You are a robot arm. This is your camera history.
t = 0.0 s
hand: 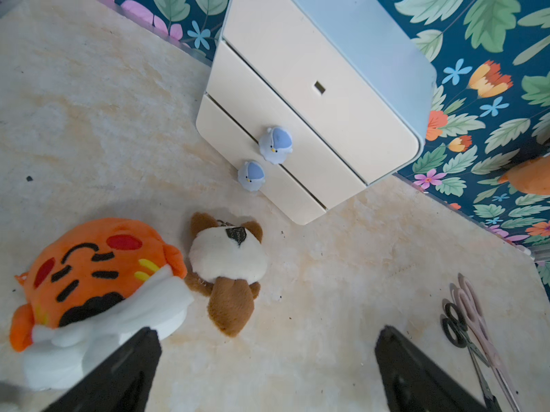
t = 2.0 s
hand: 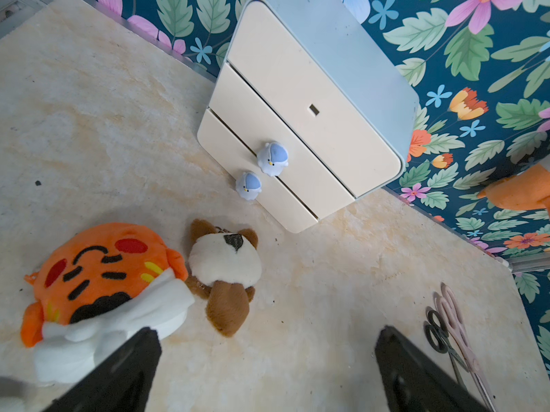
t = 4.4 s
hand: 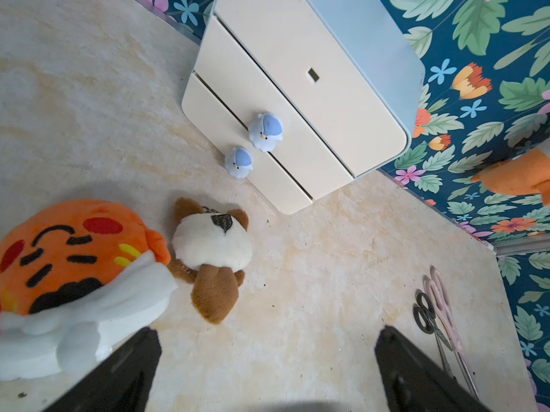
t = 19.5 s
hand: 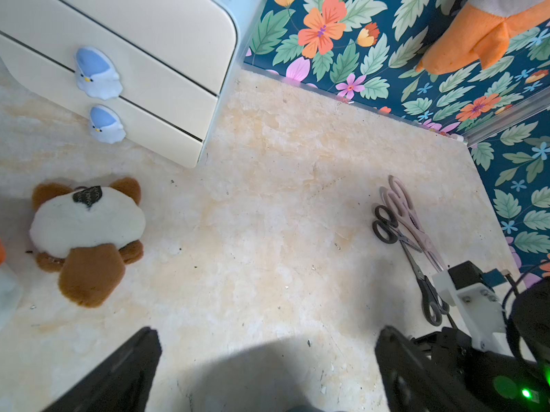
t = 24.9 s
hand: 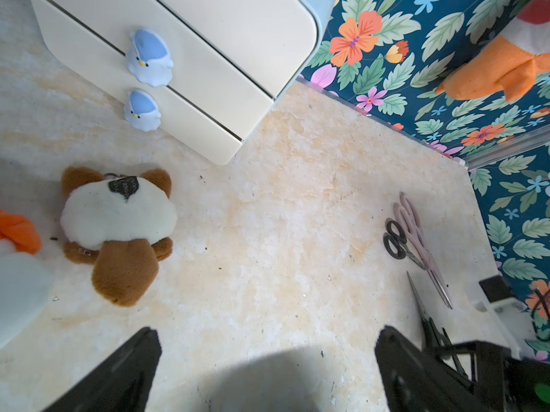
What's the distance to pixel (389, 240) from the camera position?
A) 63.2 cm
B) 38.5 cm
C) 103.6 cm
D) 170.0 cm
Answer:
B
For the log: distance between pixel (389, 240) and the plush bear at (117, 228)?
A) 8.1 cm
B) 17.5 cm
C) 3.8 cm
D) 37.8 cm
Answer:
D
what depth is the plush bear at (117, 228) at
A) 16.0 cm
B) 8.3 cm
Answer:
A
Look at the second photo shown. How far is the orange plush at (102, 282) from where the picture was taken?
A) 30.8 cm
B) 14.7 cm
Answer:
B
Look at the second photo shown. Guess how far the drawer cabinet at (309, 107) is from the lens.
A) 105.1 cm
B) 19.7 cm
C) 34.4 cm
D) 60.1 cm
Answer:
B
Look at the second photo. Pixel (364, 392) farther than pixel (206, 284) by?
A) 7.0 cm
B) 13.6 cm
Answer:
A
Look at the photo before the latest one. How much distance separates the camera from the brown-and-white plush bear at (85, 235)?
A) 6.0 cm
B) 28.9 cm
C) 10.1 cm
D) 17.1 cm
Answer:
D
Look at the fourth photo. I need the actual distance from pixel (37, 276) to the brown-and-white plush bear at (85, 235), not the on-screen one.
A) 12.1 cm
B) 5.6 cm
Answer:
B
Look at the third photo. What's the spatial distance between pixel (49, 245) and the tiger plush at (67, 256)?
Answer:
1.1 cm.
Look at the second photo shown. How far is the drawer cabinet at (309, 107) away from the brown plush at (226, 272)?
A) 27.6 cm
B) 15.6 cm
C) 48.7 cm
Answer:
B
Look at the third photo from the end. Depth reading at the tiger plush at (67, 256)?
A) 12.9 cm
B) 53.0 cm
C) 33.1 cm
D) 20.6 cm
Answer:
A
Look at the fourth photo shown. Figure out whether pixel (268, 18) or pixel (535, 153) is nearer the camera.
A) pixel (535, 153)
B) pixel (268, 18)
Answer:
B
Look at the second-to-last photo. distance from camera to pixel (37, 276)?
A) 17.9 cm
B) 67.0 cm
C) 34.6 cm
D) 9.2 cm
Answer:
A
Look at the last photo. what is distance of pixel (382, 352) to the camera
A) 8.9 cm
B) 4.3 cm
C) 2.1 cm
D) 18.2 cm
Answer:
A
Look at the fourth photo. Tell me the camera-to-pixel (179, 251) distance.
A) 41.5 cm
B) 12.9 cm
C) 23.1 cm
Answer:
C
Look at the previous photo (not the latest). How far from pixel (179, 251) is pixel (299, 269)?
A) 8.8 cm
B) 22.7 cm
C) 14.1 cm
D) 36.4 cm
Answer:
C
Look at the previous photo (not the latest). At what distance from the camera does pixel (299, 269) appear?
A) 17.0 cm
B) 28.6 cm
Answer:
B
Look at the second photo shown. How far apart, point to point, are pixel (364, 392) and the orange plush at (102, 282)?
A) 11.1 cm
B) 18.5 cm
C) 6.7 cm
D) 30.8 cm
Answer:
D
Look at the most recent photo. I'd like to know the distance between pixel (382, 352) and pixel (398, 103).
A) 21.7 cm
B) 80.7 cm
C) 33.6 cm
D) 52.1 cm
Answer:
D
